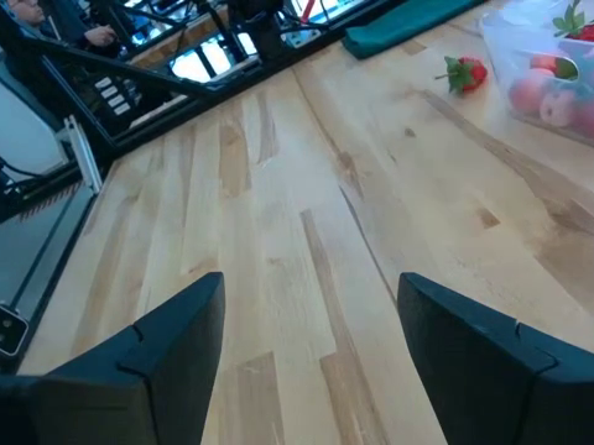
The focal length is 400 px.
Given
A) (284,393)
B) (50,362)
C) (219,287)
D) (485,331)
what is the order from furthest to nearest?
1. (50,362)
2. (284,393)
3. (219,287)
4. (485,331)

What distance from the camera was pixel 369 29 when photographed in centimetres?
62.6

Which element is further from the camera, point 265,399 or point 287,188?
point 287,188

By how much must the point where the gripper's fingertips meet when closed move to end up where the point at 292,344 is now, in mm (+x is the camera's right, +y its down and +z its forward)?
(-11, 64, 163)

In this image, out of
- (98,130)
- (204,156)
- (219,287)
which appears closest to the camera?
(219,287)

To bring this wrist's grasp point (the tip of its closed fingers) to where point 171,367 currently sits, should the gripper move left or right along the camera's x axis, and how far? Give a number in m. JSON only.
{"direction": "left", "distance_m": 0.028}

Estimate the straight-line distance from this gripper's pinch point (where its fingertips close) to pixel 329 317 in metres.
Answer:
0.173

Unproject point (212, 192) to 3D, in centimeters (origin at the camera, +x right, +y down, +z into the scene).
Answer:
(-10.3, -3.7, 48.6)

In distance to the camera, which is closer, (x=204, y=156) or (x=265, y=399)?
(x=265, y=399)

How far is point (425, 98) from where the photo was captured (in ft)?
1.410

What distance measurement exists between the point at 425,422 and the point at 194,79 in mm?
691

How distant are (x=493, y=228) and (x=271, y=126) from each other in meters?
0.350

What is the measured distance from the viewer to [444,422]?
8.5 cm

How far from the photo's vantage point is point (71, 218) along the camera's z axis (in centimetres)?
63.5

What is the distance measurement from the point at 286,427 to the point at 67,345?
10.45 inches

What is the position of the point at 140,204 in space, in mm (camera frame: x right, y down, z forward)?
(-217, -25, 552)

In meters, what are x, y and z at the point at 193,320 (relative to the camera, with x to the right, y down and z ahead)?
(-0.020, 0.019, 0.076)

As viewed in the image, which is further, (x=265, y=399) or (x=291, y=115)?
(x=291, y=115)

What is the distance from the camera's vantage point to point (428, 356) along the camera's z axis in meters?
0.091

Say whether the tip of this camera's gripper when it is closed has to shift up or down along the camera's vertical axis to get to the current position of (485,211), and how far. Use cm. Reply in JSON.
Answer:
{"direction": "up", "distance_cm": 2.6}

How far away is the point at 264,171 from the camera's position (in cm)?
46.6

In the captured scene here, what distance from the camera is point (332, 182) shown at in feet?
1.282

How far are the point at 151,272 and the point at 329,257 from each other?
202 millimetres

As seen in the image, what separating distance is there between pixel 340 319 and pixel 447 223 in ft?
0.341

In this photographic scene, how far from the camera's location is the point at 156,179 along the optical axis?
59.2 centimetres

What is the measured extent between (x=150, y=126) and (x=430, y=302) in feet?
2.465

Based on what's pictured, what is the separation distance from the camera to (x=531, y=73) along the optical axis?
0.965ft
